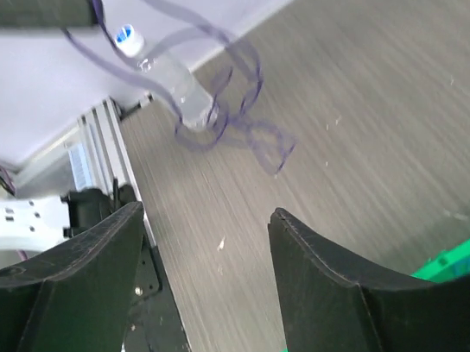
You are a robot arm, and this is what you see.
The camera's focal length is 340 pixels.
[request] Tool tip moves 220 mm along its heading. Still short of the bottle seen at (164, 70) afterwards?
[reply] Yes
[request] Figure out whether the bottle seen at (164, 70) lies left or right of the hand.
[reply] left
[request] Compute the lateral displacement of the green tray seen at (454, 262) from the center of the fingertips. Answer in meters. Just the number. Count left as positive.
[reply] -0.226
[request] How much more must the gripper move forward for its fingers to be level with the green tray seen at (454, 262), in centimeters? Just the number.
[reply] 5.1
